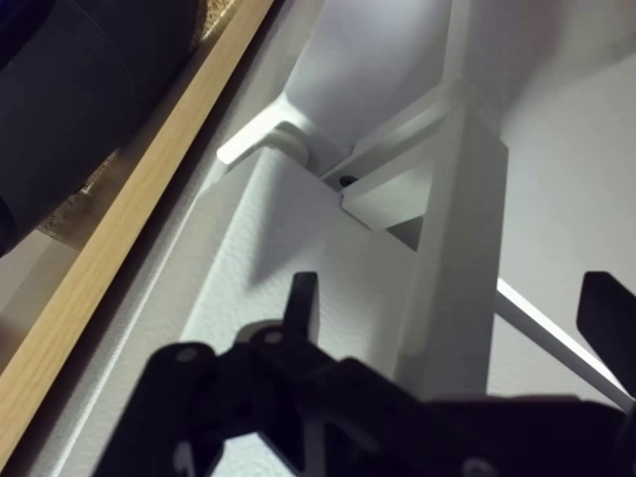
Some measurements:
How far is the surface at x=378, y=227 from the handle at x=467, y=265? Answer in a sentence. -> The surface at x=378, y=227 and the handle at x=467, y=265 are 79 mm apart.
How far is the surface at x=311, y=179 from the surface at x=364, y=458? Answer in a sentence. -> The surface at x=311, y=179 and the surface at x=364, y=458 are 140 mm apart.
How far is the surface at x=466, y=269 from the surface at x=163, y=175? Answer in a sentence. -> The surface at x=466, y=269 and the surface at x=163, y=175 are 186 mm apart.
